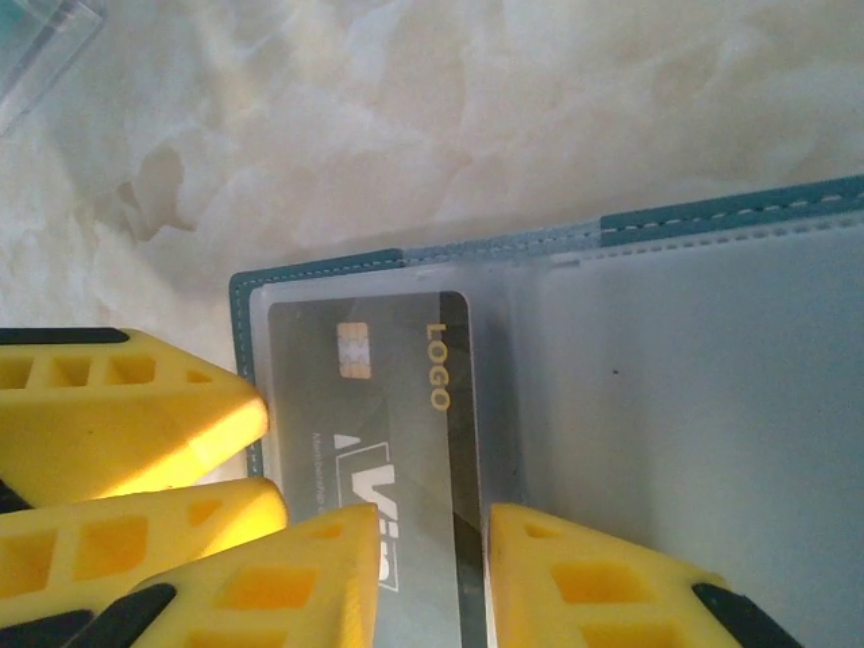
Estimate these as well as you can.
Operator: how far in front of the tool tip is the grey credit card near column 373, row 377, along the approach
Report lengths in centimetres. Digits only.
Robot: 2.0
Operator: My fingers need to get to the card holder near column 667, row 357. Left or right, up or down, forward or back, by how much each? Report lengths in centimetres. Digits only. Use signs: + is right and down and forward.
Robot: (3.3, -3.6, -0.3)
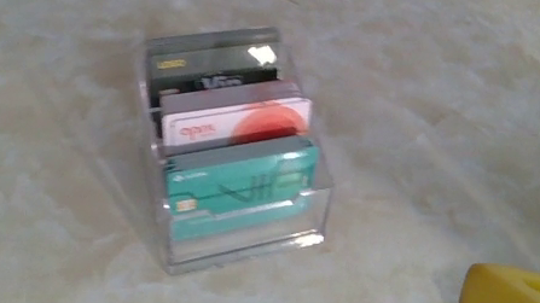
Operator: how far in front of the tool tip is the teal credit card near column 232, row 187, along the approach
Report lengths in centimetres. Digits only.
Robot: 16.3
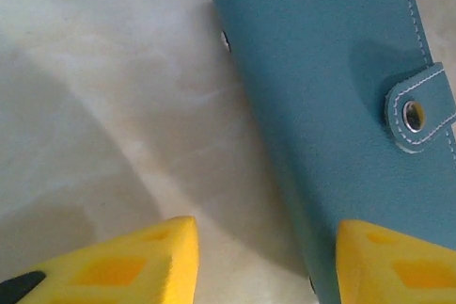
Operator: how far in front of the tool tip is the metal snap stud near column 414, row 115, along the approach
Report lengths in centimetres. Digits only.
Robot: 3.2
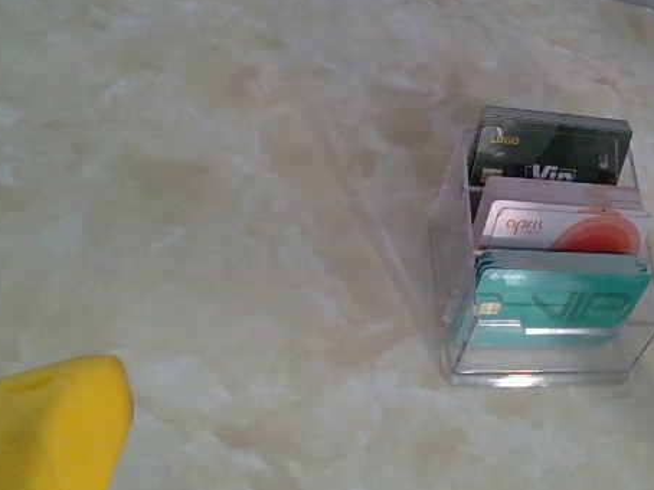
Operator: how far in front of the tool tip is the card holder near column 494, row 343, along the approach
Report lengths in centimetres. Digits only.
Robot: 15.8
